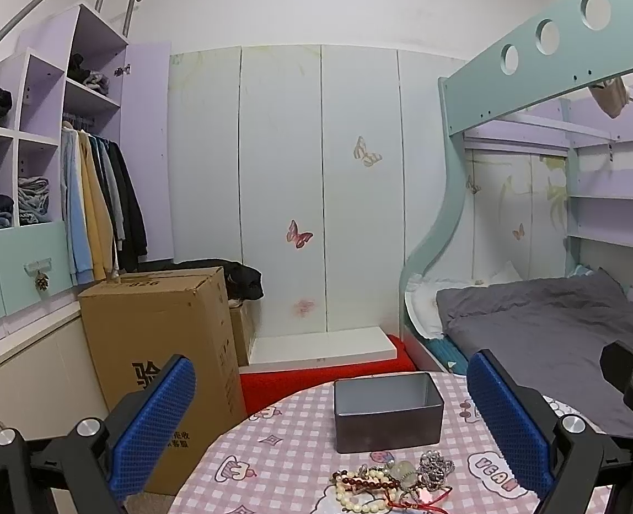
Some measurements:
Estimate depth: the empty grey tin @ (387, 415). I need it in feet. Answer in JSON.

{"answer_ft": 1.3}

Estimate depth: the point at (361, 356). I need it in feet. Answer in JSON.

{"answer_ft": 4.5}

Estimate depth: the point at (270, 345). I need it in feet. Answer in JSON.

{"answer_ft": 5.0}

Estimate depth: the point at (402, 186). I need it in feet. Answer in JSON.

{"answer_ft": 5.2}

